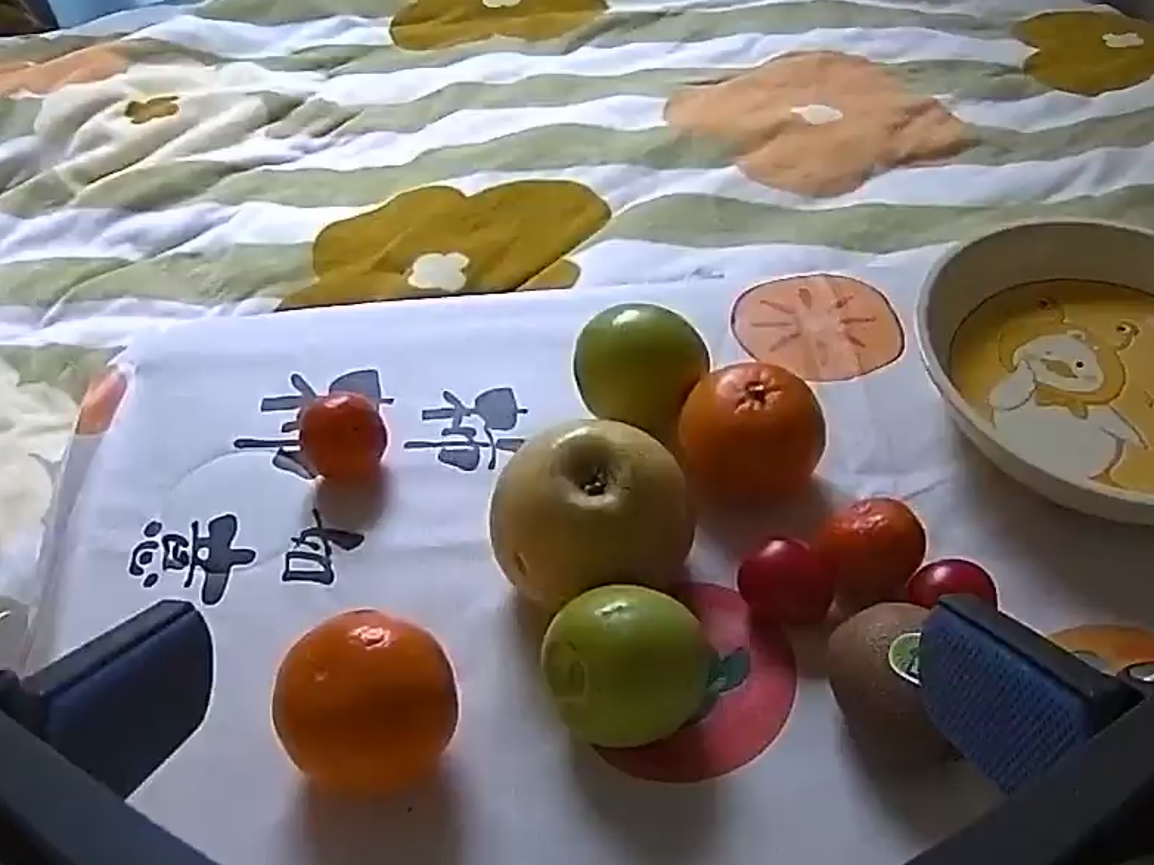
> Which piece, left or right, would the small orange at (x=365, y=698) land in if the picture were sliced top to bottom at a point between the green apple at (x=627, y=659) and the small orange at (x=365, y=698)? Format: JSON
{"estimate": "left"}
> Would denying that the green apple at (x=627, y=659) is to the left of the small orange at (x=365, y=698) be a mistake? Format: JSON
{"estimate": "no"}
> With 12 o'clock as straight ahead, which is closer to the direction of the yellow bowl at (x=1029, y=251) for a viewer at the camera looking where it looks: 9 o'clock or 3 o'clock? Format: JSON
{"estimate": "3 o'clock"}
